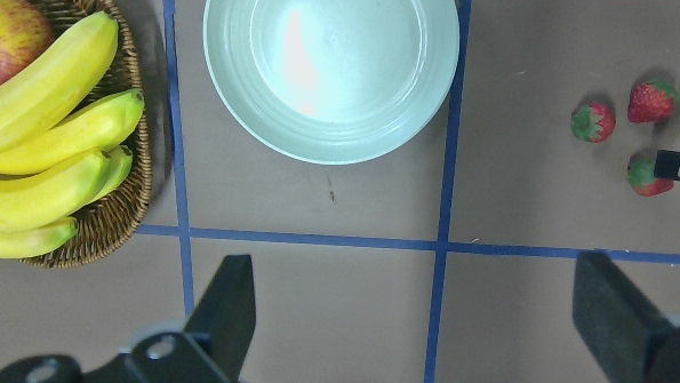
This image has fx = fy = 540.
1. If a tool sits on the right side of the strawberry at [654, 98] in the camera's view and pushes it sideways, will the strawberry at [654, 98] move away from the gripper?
No.
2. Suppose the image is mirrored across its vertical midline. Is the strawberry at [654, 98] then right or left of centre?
Left.
